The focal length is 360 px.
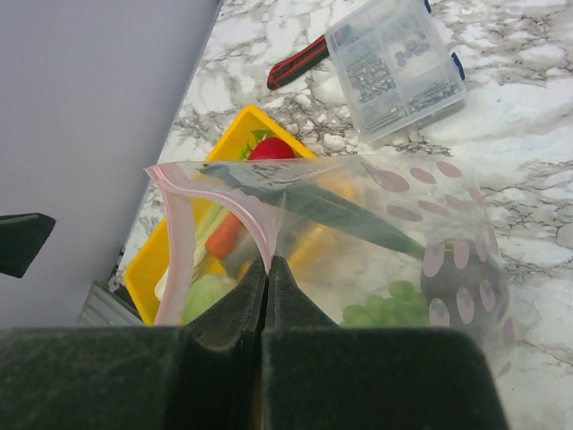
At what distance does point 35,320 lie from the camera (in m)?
0.70

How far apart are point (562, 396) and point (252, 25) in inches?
28.50

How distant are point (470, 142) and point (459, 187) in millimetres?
63

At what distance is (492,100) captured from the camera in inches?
17.00

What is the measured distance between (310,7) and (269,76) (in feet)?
0.47

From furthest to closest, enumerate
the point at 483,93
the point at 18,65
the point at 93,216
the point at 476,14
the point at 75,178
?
the point at 93,216, the point at 75,178, the point at 18,65, the point at 476,14, the point at 483,93

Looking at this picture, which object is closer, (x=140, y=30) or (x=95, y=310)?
(x=140, y=30)

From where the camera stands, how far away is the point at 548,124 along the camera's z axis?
39.5 centimetres

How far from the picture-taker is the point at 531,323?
0.36m

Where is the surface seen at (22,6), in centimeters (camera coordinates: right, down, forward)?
(-40.9, -32.2, 55.7)

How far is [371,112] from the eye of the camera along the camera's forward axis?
1.592ft

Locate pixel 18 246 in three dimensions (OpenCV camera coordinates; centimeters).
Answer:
(-18.5, 2.2, 24.6)

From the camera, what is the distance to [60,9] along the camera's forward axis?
23.40 inches

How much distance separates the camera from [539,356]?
0.35 m

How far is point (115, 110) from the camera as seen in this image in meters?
0.71

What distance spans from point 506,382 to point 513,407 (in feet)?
0.07

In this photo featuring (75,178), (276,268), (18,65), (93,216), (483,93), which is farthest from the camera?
(93,216)

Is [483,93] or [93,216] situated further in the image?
[93,216]

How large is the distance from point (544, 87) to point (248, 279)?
1.481 feet

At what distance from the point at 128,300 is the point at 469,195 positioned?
63.8 cm

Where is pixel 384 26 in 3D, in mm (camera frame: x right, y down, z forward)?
(140, -268, 514)

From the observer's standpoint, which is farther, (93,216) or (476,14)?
(93,216)

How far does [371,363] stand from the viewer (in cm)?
3.2
